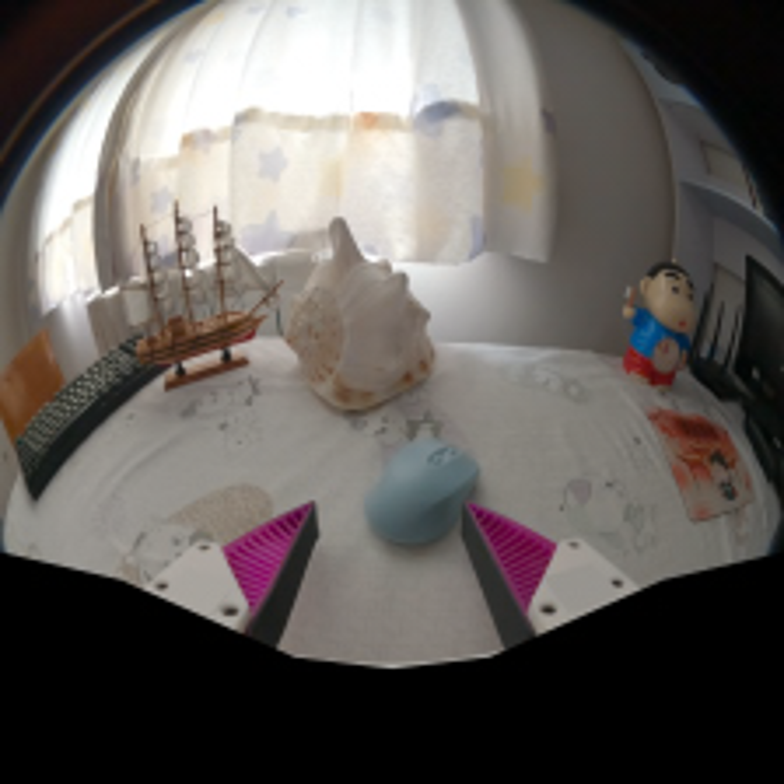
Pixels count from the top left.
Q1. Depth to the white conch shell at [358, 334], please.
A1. 29.2 cm.

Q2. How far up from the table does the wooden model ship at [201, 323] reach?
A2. 19.4 cm.

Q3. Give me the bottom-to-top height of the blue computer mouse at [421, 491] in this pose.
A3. 3.5 cm.

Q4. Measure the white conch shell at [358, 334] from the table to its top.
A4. 14.9 cm.

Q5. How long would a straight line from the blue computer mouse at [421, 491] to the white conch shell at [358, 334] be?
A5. 16.5 cm.

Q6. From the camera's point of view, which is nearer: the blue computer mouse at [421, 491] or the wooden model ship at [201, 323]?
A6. The blue computer mouse.

